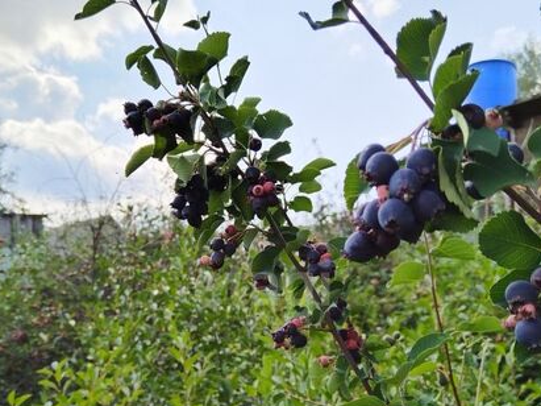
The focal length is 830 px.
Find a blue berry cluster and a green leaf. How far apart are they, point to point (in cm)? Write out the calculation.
Blue berry cluster: at (529, 307), depth ≈ 44.1 cm
Green leaf: at (496, 172), depth ≈ 42.4 cm
Gap across the image ≈ 7.3 cm
Depth gap = 44.1 − 42.4 = 1.7 cm
Distance = √(gap across the image² + depth gap²) = √(7.3² + 1.7²) = 7.5 cm
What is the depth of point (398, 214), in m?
0.424
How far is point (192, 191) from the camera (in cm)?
53.1
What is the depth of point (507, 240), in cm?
44.5
